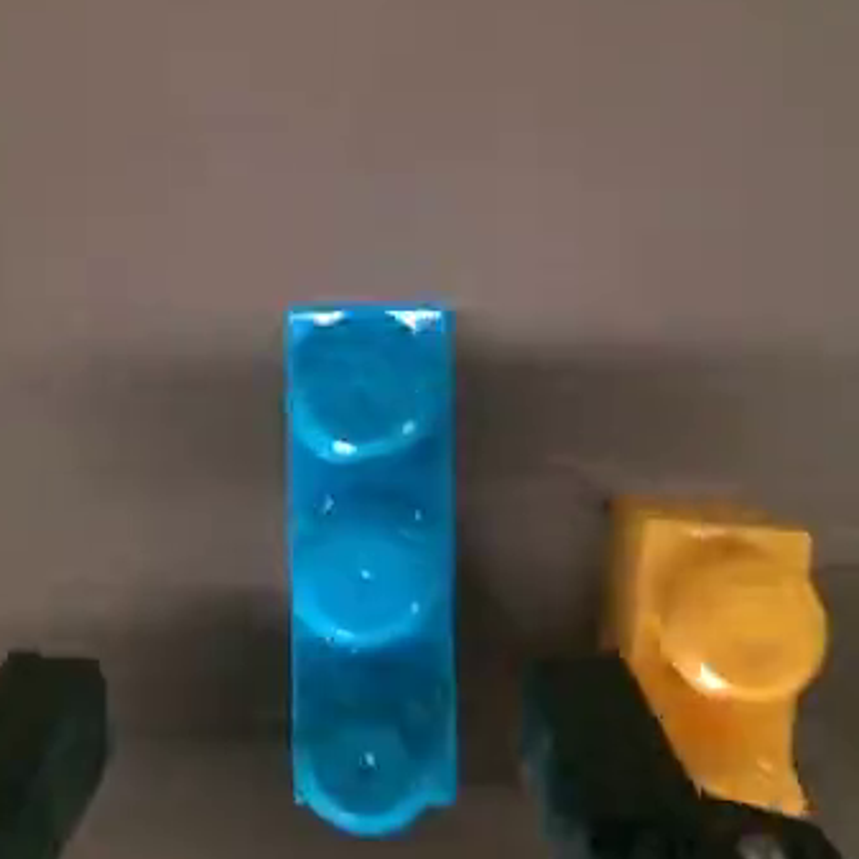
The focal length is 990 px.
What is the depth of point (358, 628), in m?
0.166
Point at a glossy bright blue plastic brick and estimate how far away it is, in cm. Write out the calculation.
Location: (365, 365)
Endpoints: (368, 306), (373, 834)
Span in pixels = √((373 − 368)² + (834 − 306)²) = 528 px
True span ≈ 9.1 cm
Distance = focal length × true span / span in pixels = 990 × 9.1 / 528 = 17.1 cm
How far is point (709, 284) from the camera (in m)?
0.216
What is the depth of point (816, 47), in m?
0.214
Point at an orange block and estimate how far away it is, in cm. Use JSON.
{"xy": [717, 620], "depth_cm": 16.6}
